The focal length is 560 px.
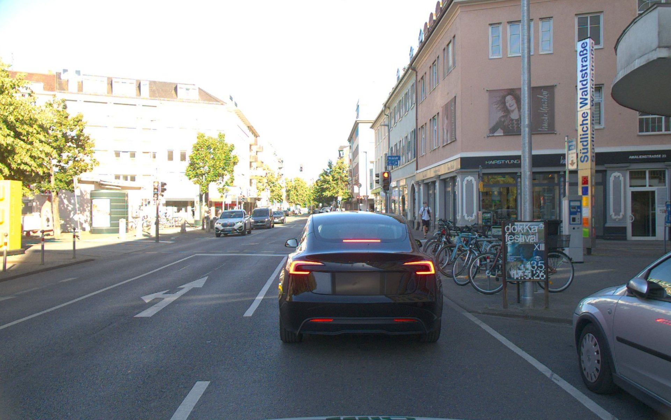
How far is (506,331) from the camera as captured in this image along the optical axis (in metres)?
7.09

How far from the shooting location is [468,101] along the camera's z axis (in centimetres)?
2734

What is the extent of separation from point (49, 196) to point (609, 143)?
114 feet

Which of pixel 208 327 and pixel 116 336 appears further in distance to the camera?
pixel 208 327

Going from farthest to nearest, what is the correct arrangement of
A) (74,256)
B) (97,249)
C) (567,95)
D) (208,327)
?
(567,95)
(97,249)
(74,256)
(208,327)

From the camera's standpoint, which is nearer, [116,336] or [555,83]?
[116,336]

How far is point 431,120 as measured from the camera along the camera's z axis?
35186 mm

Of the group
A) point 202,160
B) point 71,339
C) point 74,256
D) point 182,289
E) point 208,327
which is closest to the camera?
point 71,339

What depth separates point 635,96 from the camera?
12109 millimetres

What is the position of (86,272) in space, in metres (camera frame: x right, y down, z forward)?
(-6.68, 1.65, 14.80)

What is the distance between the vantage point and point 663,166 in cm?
2474

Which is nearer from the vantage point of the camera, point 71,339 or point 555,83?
point 71,339

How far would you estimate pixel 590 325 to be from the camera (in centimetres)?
501

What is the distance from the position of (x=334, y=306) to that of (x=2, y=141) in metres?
17.5

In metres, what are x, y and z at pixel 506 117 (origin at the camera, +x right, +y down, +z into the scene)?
(7.85, -4.03, 26.75)

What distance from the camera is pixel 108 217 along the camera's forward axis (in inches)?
1424

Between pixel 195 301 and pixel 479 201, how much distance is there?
2012 centimetres

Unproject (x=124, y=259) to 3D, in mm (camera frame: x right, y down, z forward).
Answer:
(-7318, 1695, 19074)

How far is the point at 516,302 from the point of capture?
355 inches

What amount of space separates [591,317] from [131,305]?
23.0 feet

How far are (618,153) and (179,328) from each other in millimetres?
23240

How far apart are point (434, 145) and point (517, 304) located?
86.1 ft

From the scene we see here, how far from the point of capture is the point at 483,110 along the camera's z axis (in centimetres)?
2713
